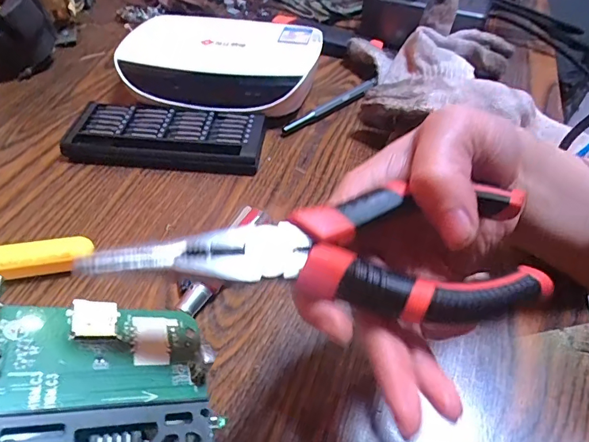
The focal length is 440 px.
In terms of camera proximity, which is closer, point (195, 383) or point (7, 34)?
point (195, 383)

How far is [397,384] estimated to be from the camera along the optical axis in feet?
0.467

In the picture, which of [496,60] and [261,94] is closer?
[261,94]

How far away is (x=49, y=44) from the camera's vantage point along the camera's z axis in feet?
1.469

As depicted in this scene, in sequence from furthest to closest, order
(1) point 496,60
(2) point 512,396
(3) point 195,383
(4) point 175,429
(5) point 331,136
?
(1) point 496,60, (5) point 331,136, (2) point 512,396, (3) point 195,383, (4) point 175,429

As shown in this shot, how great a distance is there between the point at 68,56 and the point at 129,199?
229mm

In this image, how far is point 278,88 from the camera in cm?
37.1

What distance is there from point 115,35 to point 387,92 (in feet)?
1.043

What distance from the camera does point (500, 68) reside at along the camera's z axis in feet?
1.451

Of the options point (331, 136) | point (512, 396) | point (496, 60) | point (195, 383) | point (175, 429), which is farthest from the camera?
point (496, 60)

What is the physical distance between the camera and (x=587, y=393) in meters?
0.241

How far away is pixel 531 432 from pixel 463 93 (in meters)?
0.239

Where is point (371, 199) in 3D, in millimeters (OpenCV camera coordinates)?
(28, -8, 159)

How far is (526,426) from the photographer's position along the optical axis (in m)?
0.228

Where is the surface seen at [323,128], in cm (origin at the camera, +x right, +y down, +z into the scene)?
(2.6, -8.3, 39.9)

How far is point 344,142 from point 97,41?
30.9cm

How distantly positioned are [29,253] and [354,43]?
13.59 inches

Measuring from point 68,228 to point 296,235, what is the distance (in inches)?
8.85

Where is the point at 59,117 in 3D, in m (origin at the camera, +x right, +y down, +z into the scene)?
(-0.208, -0.092, 0.392)

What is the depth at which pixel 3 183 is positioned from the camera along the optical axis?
33.6 cm

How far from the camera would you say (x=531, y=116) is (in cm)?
36.0

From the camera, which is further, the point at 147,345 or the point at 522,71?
the point at 522,71

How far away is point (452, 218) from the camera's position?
0.486 ft
